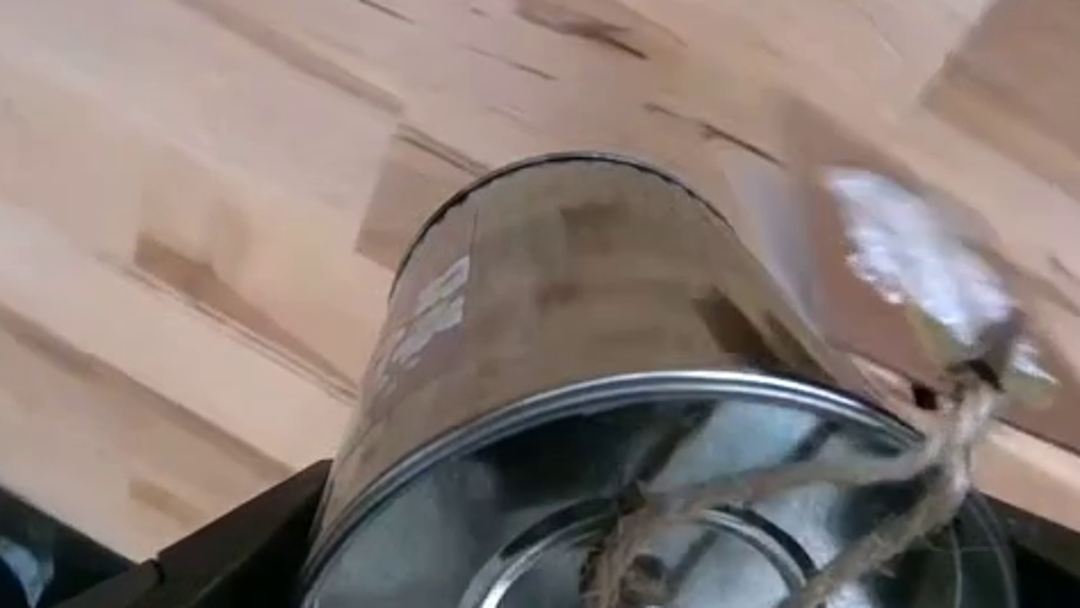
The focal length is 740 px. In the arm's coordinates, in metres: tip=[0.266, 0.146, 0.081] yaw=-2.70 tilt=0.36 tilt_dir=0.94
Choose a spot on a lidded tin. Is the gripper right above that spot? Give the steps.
Lidded tin: at (657, 568)
Going straight down, the gripper lands at: (626, 489)
Offset right in the image ≈ 0.010 m
Offset up in the image ≈ 0.016 m (measured in the arm's xy plane; from this camera angle, the point appears below the landing spot)
Image right, in the arm's axes = (cos(yaw), sin(yaw)) = (cos(-2.70), sin(-2.70)) = (-0.904, -0.427)
Image up, in the arm's axes = (-sin(yaw), cos(yaw)) = (0.427, -0.904)
Move = offset right × image right + offset up × image up = 0.010 × (-0.904, -0.427) + 0.016 × (0.427, -0.904) = (-0.002, -0.019) m
New position = tip + move = (0.266, 0.146) + (-0.002, -0.019) = (0.264, 0.127) m
Distance to move = √((-0.002)² + (-0.019)²) = 0.019 m
Lined up (within 0.02 m)? 0.019 < 0.02, so yes
